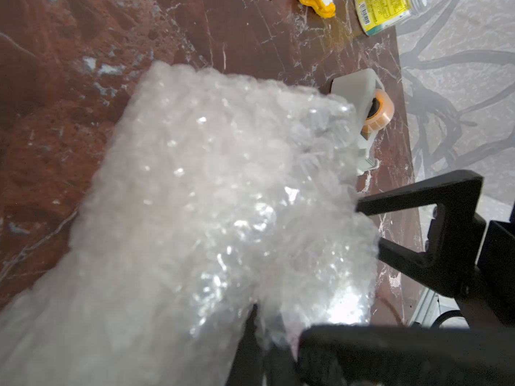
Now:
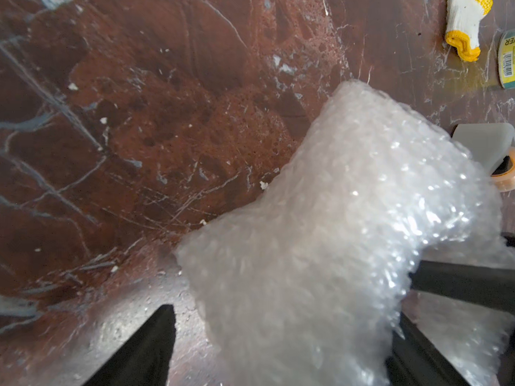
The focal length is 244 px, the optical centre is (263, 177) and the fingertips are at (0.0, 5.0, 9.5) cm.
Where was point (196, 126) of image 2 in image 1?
out of view
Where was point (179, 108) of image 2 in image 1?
out of view
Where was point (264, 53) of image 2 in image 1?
[67, 58]
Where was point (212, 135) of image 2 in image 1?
[15, 177]
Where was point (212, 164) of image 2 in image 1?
[30, 212]
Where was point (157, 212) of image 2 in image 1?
out of view
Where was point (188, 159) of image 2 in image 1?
out of view
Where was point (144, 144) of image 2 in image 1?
out of view
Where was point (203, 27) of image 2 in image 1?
out of view
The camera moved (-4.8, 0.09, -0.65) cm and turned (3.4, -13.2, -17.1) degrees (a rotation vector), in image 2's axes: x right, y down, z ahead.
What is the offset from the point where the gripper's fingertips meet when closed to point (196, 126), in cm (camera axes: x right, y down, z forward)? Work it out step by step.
Match in image 1: out of view, so can't triangulate
Depth by eye ≈ 12.7 cm
Right of the camera ≈ -3.5 cm
Down from the camera ≈ -2.5 cm
Offset = (right, down, depth) − fingertips = (-3.5, -2.5, 12.7) − (0.0, 5.0, 9.5) = (-3.5, -7.5, 3.2) cm
Is that point where the fingertips would close? no
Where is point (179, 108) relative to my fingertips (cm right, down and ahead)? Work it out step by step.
Match in image 1: out of view, so can't triangulate
Depth by eye ≈ 12.2 cm
Right of the camera ≈ -4.2 cm
Down from the camera ≈ -3.2 cm
Offset = (right, down, depth) − fingertips = (-4.2, -3.2, 12.2) − (0.0, 5.0, 9.5) = (-4.2, -8.2, 2.7) cm
Is that point where the fingertips would close? no
